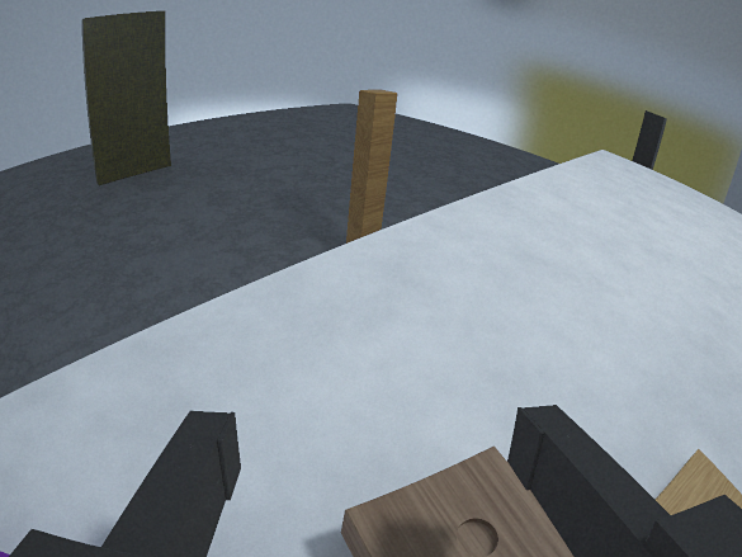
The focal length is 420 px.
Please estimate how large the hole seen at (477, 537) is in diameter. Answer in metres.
0.017
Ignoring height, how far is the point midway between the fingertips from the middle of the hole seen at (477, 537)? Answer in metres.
0.045
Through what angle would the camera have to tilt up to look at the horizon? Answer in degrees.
32
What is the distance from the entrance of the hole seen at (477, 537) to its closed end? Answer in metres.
0.003
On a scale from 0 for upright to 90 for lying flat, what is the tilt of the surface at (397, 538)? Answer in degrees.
90
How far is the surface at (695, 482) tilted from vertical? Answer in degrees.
90
